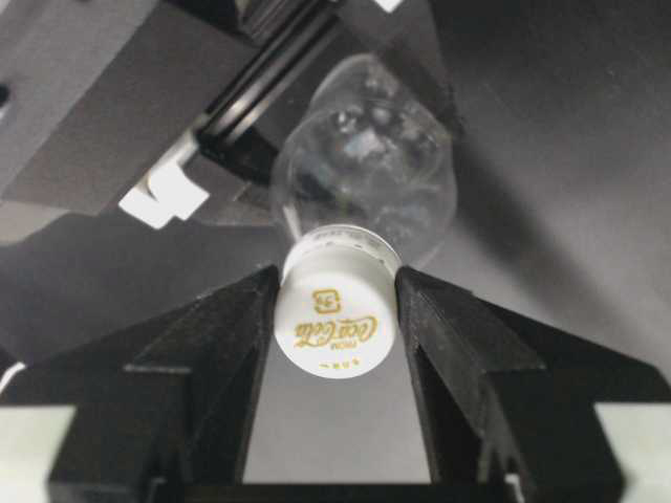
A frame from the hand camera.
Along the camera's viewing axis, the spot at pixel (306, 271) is 16.0 centimeters out.
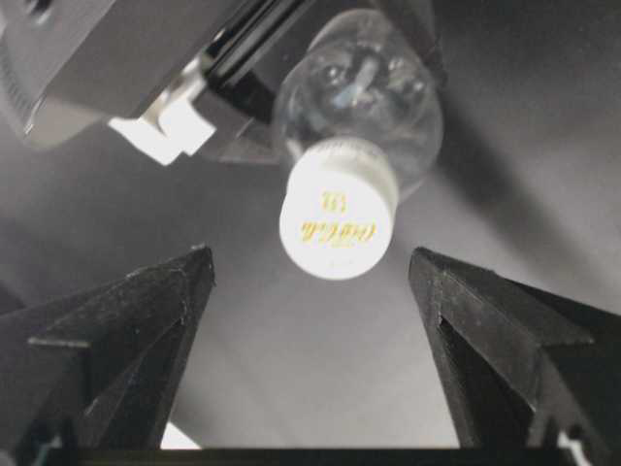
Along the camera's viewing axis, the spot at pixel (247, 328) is 41.4 centimeters out.
